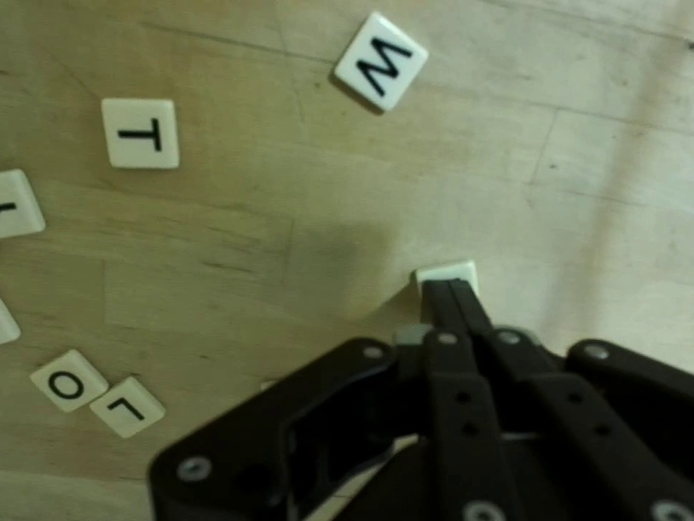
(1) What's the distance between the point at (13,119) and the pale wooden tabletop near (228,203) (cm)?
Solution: 6.2 cm
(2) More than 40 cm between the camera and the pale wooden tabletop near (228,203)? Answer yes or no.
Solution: no
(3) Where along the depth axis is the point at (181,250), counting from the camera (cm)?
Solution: 16.6 cm
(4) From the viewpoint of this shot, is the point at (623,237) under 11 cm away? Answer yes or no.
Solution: no
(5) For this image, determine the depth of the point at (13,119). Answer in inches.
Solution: 5.8 in
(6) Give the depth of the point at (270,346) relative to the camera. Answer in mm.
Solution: 182 mm
